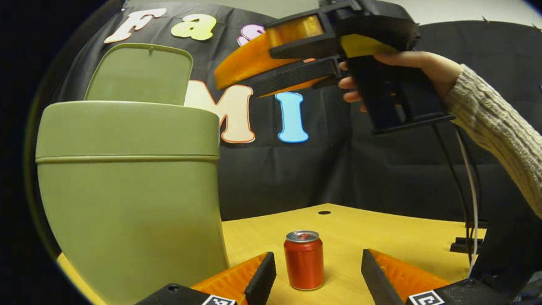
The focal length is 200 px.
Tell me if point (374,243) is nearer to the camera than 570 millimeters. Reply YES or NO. YES.
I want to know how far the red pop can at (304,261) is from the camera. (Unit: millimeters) 228
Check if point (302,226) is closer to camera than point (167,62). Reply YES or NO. NO.
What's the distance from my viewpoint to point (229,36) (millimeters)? 811
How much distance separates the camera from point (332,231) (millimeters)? 513
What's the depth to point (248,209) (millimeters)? 785
